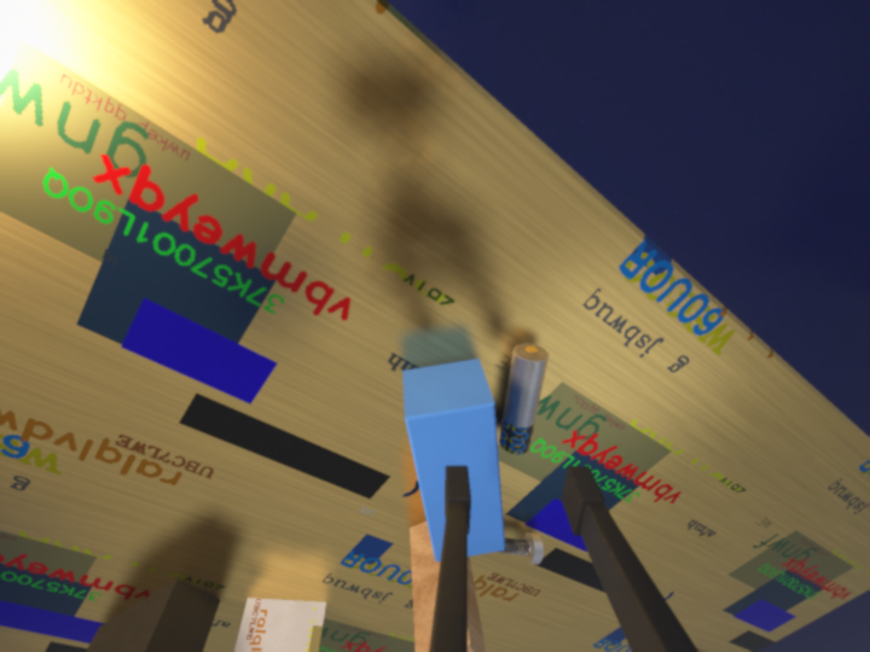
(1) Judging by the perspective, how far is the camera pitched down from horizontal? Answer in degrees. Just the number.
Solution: 61
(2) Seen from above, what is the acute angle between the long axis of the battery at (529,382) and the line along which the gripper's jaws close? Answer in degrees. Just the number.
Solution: 88
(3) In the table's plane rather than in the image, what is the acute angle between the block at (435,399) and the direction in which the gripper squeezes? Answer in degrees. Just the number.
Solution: 82
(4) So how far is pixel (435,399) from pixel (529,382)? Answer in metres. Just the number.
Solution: 0.040
